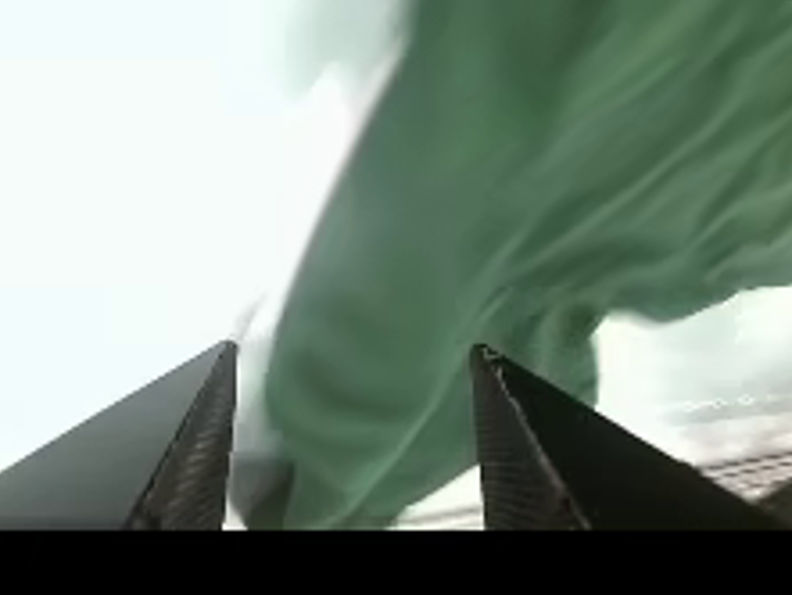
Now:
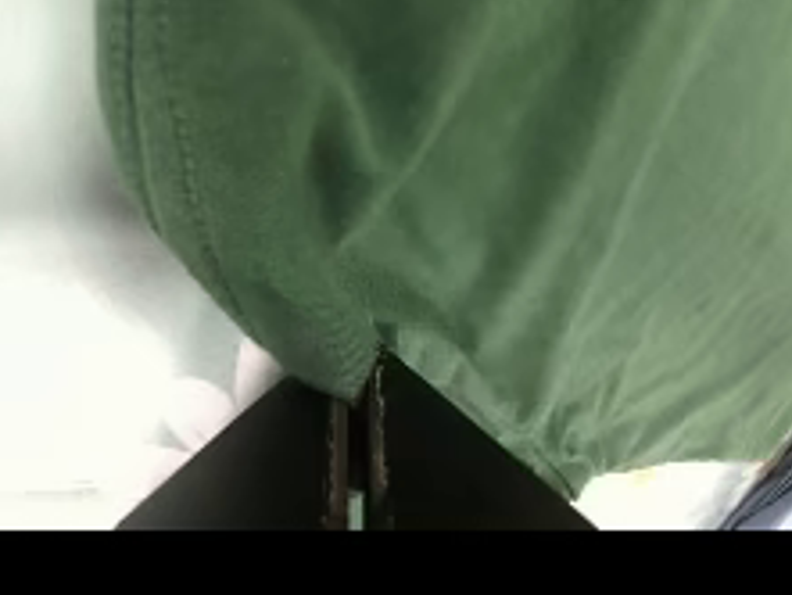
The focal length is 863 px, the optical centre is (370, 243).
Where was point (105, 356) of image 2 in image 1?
[194, 102]
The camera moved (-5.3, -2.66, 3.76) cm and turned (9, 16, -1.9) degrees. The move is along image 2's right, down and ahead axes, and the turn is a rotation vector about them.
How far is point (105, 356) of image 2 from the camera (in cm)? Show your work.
Same point in image 1: (194, 102)
Lens distortion: small
Corrected for the turn = (194, 102) rotated by (-9, -16, 1.9) degrees = (-72, 222)
Shift in x = -72 - 105 = -177 px
Pixels from centre = -72 - 370 = -442 px
Depth = (focal length * move right - pixels from centre * move ahead) / shift = (863 * (-5.3) - (-442) * 3.76) / (-177) = (-4573.9 - (-1661.92)) / (-177) = -2911.98 / (-177) = 16.5 cm
